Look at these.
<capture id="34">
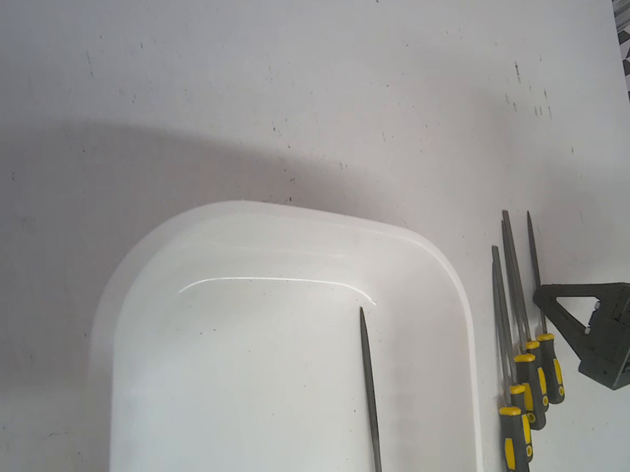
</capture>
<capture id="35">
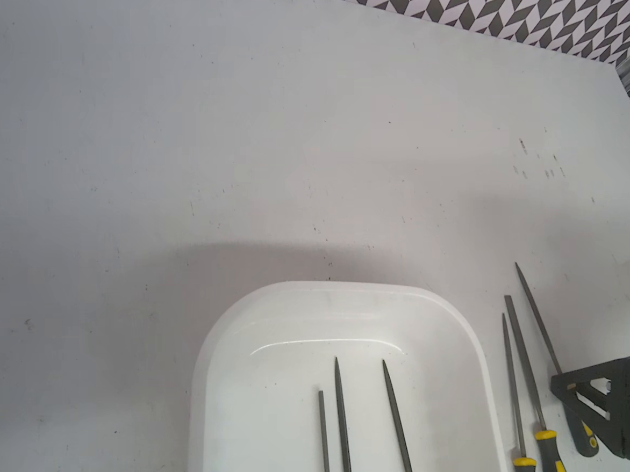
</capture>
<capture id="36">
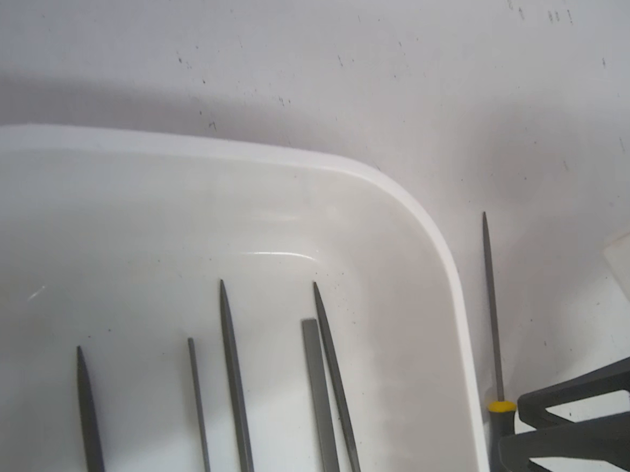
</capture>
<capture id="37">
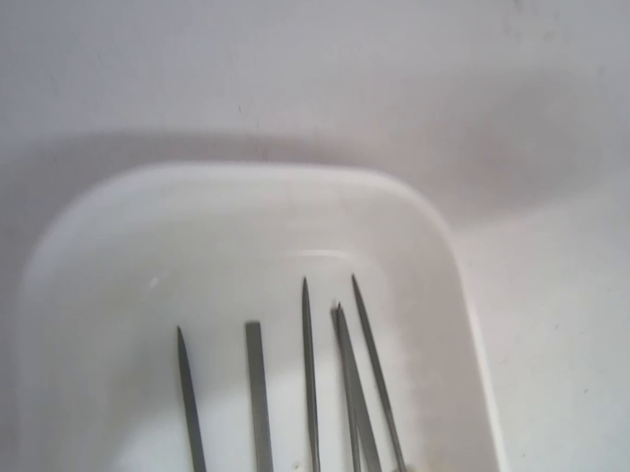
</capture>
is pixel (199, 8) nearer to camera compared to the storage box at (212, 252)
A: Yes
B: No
B
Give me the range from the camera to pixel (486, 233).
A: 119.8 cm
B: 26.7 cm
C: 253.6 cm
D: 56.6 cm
B
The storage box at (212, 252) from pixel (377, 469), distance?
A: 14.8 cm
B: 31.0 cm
A
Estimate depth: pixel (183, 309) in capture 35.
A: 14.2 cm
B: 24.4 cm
B
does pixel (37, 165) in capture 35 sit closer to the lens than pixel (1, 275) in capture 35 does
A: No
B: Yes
A
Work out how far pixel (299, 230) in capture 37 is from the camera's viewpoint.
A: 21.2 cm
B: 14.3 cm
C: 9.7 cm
A
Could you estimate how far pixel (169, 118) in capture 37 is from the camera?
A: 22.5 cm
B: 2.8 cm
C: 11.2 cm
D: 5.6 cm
A
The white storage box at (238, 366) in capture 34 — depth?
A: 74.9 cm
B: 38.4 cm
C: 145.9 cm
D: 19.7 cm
D
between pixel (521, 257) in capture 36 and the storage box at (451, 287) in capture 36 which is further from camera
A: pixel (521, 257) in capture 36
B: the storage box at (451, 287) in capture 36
A
